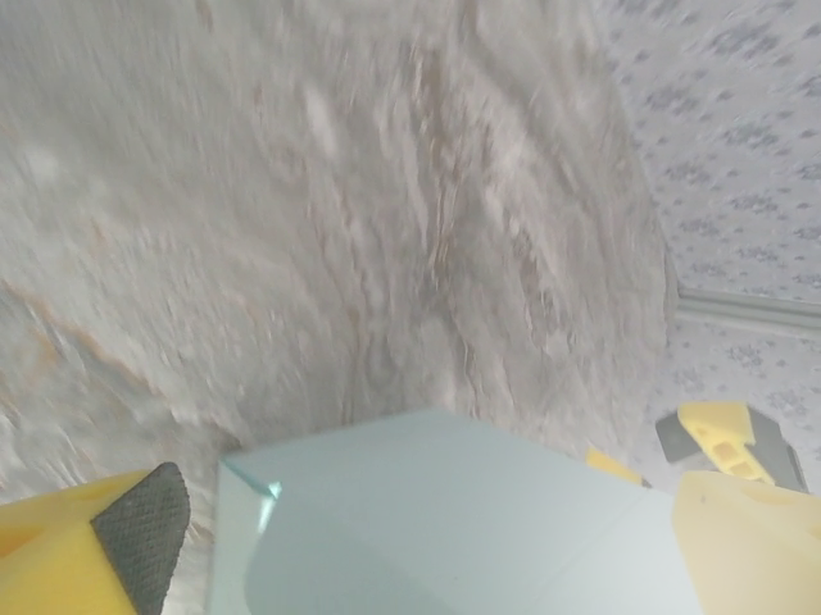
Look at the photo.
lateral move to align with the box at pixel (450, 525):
right by 1.1 centimeters
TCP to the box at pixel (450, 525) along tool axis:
6.6 centimeters
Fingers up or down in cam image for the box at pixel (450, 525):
down
